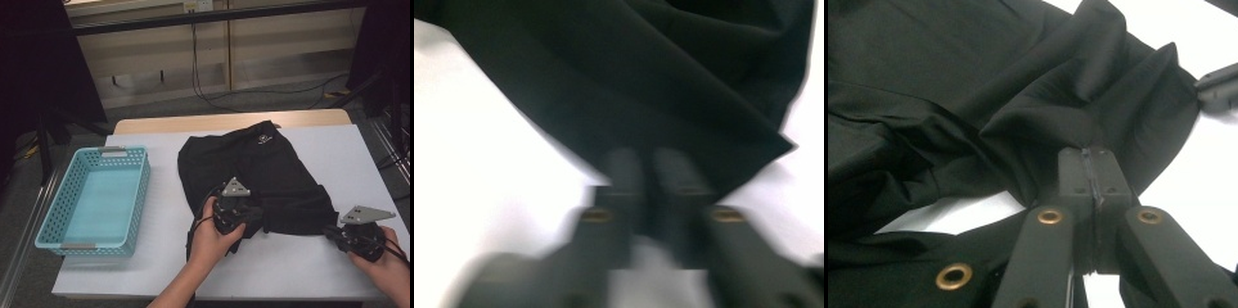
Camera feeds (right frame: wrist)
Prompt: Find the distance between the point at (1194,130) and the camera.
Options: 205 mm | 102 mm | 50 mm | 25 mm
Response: 205 mm

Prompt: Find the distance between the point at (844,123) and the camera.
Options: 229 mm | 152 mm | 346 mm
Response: 152 mm

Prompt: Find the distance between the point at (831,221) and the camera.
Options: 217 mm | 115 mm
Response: 115 mm

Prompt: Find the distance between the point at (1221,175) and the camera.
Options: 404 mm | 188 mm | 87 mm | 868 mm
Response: 188 mm

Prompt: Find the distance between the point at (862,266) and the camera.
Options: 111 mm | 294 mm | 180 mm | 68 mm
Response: 111 mm

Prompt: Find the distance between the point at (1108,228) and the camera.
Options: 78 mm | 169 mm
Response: 78 mm

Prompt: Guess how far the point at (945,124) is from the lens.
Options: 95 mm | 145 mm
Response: 145 mm

